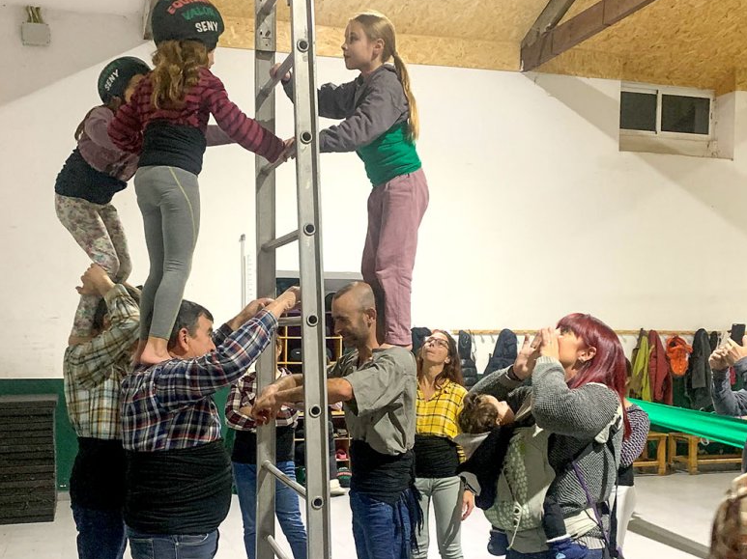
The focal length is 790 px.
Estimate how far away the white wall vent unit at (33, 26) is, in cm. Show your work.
Edges: (35, 5), (35, 47)
Actual size: about 33.5 cm
Apparent size = 47 - 5 = 42 px
Depth = focal length * actual size / apparent size = 790 * 33.5 / 42 = 630.1 cm
